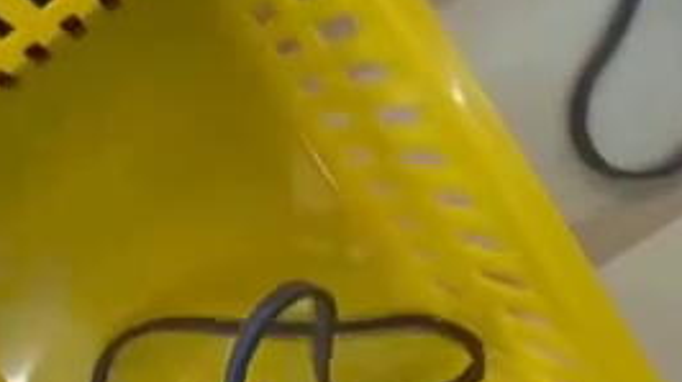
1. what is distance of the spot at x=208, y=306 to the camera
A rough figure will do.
approximately 0.16 m
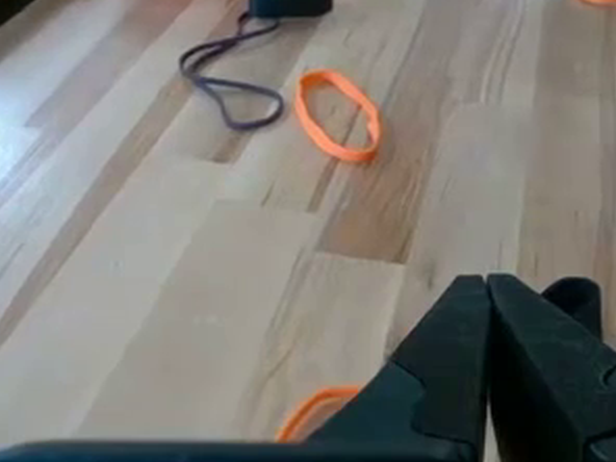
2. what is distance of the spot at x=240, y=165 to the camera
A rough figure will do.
approximately 0.32 m
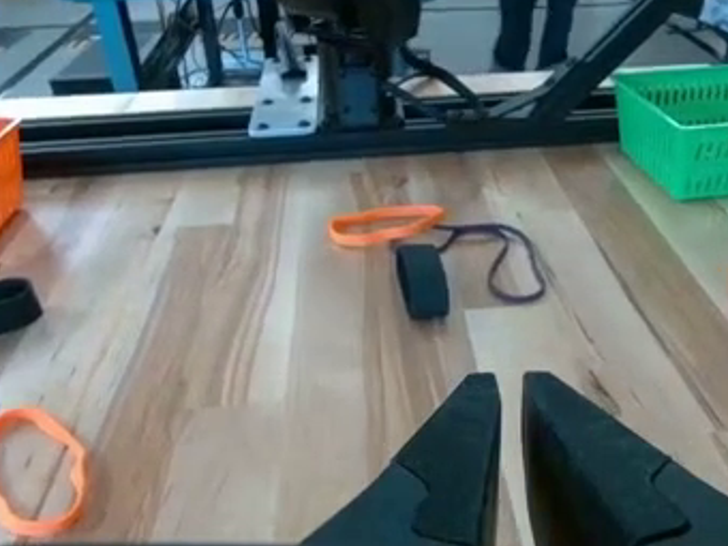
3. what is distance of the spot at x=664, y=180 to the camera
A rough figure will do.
approximately 0.45 m
